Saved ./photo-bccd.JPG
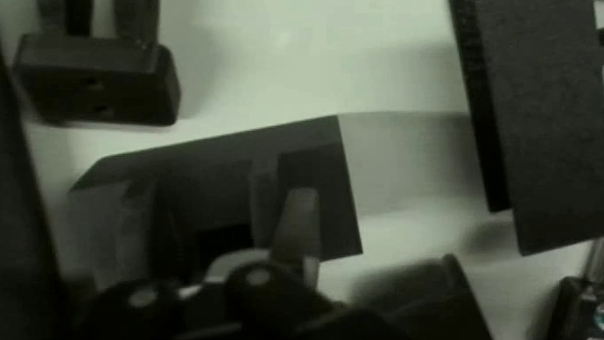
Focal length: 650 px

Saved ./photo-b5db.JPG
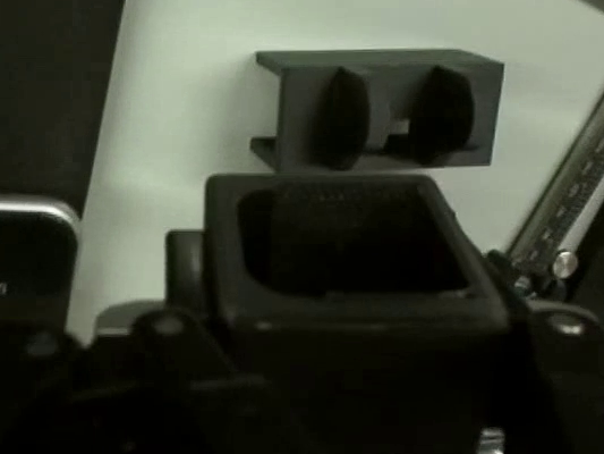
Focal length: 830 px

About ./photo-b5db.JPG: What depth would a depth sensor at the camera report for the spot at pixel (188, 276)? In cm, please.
14.5
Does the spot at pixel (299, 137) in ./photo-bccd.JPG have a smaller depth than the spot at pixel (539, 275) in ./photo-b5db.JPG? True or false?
true
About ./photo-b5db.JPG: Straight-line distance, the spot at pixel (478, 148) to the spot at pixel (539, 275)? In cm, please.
7.8
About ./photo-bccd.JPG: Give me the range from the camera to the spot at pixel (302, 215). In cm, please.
14.2
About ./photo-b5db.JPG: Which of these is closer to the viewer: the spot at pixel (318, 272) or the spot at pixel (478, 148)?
spot at pixel (318, 272)
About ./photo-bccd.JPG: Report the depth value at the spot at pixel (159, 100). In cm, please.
17.5
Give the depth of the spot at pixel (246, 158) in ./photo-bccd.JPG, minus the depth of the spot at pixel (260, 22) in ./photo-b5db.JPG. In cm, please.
-9.9
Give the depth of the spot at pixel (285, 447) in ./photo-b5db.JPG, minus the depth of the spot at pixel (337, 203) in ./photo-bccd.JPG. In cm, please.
-8.3
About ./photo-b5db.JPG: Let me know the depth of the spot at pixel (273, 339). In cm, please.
13.1
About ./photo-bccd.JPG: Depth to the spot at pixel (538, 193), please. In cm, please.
16.7
